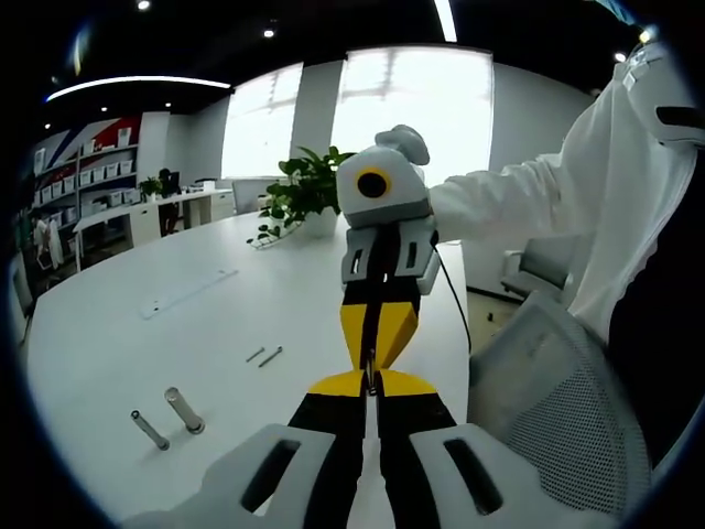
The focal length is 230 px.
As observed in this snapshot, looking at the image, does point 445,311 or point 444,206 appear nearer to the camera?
point 444,206

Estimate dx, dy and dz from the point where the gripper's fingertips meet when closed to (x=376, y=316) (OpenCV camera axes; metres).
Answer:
(0.002, -0.025, 0.046)

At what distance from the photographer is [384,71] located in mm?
1955

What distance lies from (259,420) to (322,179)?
2.547 ft

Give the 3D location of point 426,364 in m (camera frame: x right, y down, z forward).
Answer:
(0.093, 0.149, 0.338)

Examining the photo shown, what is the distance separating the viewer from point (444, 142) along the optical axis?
2.062 metres

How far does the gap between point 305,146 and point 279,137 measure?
0.616 meters

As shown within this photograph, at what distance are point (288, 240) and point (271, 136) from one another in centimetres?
289.5

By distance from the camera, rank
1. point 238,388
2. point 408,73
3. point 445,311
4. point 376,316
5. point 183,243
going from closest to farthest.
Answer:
point 376,316
point 238,388
point 445,311
point 183,243
point 408,73

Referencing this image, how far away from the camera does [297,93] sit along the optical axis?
233.0 centimetres

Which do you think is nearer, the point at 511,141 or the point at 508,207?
the point at 508,207

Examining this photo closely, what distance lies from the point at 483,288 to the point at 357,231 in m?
2.409

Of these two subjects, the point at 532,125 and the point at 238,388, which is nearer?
the point at 238,388

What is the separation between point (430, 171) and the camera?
2219 millimetres

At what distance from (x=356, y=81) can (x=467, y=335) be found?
9.575 feet

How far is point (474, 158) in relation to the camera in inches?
79.13

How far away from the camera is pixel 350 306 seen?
16.4cm

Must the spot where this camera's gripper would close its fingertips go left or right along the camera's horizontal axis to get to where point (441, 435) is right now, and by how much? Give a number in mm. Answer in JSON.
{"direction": "right", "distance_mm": 18}

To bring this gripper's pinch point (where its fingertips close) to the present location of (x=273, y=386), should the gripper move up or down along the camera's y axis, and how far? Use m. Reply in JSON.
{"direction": "down", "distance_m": 0.095}

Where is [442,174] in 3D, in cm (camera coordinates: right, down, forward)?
(76.9, -97.8, 218.9)

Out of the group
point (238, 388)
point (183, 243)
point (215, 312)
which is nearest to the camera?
point (238, 388)

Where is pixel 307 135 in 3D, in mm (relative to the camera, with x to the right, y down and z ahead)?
(-744, -1666, 2486)

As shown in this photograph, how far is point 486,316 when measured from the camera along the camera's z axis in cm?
184.4

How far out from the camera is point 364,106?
218.7 centimetres

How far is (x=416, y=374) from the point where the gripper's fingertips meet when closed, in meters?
0.233

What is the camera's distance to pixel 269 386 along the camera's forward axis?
0.853 feet

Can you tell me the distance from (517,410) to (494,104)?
260.4 centimetres
